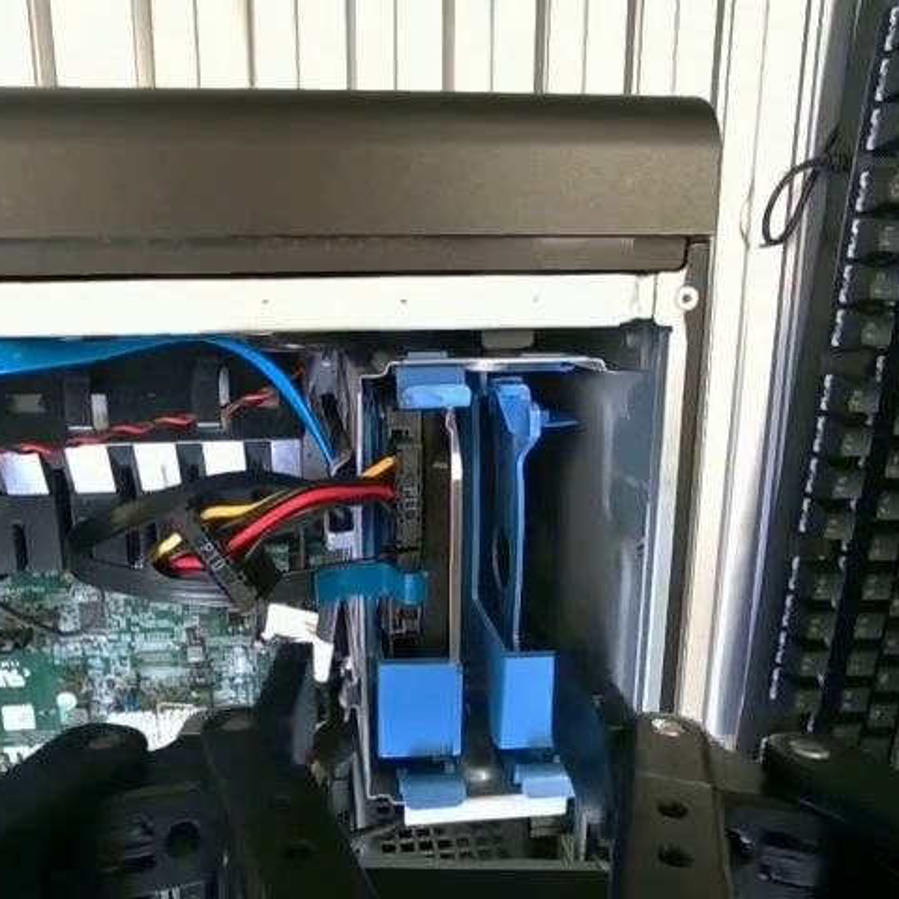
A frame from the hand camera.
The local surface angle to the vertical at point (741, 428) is 90 deg.
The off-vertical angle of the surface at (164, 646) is 90 deg.
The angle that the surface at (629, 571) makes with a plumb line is 1 deg.
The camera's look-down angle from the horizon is 75 deg.
